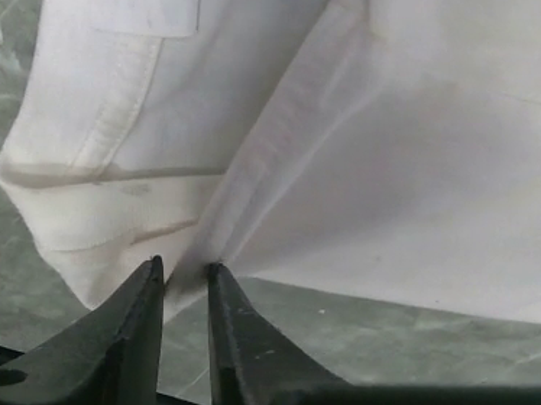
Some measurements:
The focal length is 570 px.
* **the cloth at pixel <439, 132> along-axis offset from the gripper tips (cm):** 4
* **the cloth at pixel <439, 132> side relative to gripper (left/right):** right
